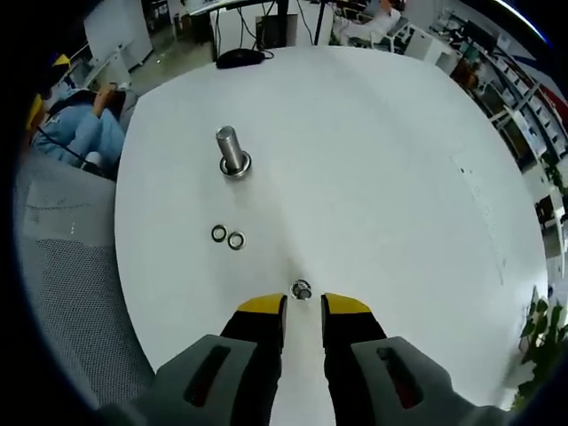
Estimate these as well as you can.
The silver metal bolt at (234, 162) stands 6.7 cm high.
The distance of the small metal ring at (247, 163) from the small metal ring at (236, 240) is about 8.6 cm.
